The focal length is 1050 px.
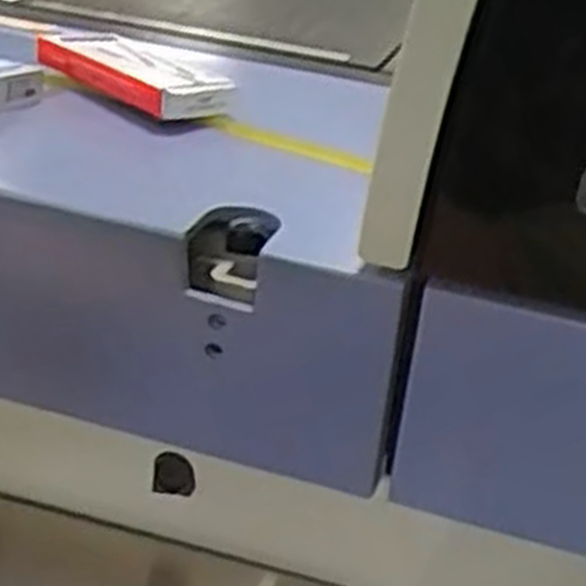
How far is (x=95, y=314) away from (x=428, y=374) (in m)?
0.228

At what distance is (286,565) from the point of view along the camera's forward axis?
2.561ft

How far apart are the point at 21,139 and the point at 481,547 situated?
432mm

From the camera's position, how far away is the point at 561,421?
22.36 inches

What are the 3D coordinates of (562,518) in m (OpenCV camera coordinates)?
(0.156, 0.130, 0.599)

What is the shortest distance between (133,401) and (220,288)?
105 millimetres

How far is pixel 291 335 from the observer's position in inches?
24.18

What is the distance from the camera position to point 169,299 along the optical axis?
630mm

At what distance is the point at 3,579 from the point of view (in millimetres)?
744

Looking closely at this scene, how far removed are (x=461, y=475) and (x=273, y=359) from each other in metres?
0.131

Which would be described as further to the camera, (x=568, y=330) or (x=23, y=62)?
(x=23, y=62)

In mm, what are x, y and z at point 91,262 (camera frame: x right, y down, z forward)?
(-127, -18, 661)

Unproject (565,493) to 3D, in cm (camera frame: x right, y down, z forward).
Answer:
(15.4, 11.4, 58.9)

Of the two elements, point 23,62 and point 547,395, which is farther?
point 23,62

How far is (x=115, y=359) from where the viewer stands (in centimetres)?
67.8

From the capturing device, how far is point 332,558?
2.551 ft

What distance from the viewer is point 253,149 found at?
0.740 meters

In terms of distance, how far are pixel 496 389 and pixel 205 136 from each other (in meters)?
0.294

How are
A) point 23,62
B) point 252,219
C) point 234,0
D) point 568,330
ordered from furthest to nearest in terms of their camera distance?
1. point 234,0
2. point 23,62
3. point 252,219
4. point 568,330

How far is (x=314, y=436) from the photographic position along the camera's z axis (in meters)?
0.642

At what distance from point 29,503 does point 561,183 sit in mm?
477

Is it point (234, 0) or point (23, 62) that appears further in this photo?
point (234, 0)

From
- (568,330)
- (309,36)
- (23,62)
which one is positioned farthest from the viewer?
(309,36)
